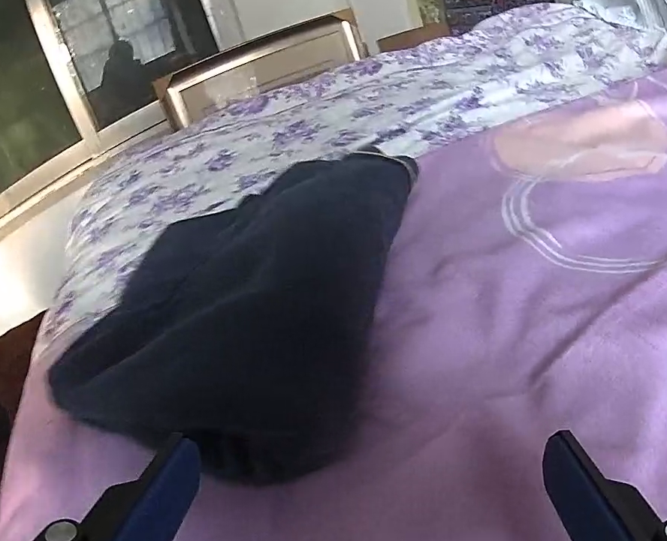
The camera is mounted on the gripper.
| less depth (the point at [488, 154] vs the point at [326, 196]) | The point at [326, 196]. |
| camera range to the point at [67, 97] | 1.261 meters. |
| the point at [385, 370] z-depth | 0.189 meters. |
